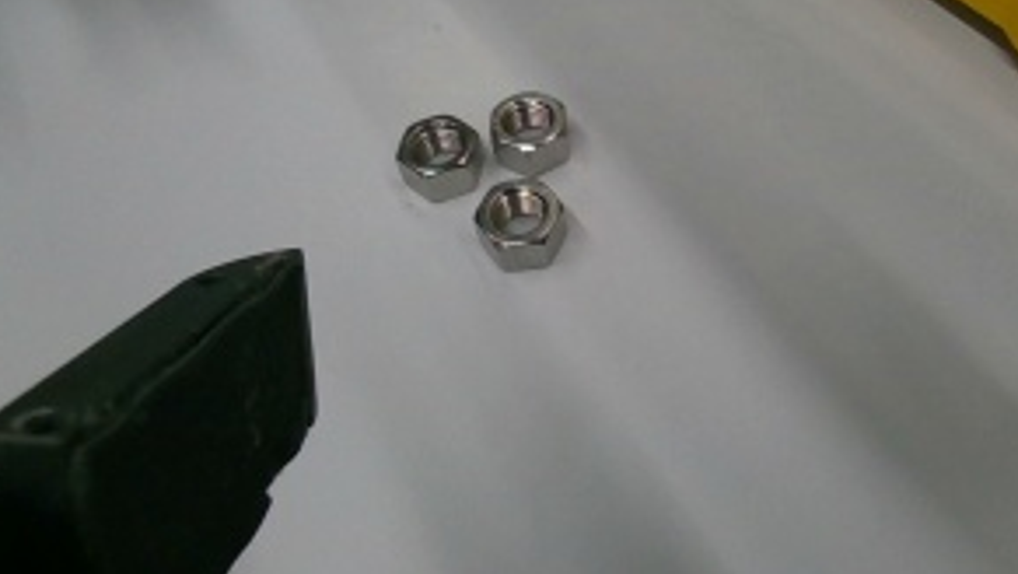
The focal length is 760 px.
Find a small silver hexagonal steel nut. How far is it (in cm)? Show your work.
Pixel: (519, 211)
Edges: (477, 225), (564, 225)
Apparent span = 564 − 477 = 87 px
True span ≈ 2.2 cm
Depth = focal length × true span / apparent span = 760 × 2.2 / 87 = 19.2 cm
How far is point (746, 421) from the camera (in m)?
0.172
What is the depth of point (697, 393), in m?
0.177
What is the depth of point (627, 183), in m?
0.214
